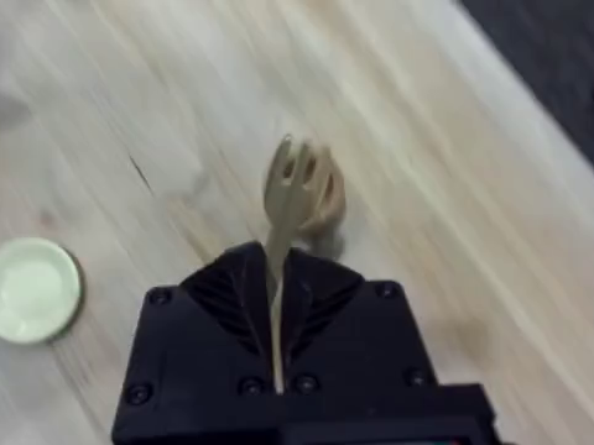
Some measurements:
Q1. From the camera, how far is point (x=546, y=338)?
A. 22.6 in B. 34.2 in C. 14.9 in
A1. C

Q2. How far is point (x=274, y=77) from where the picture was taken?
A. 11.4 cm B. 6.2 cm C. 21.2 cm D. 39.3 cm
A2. D

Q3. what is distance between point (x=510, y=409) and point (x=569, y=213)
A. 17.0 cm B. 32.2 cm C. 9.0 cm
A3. A

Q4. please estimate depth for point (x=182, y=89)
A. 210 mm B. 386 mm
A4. B

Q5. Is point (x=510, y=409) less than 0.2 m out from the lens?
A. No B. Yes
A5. A

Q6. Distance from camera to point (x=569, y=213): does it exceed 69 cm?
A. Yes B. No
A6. B

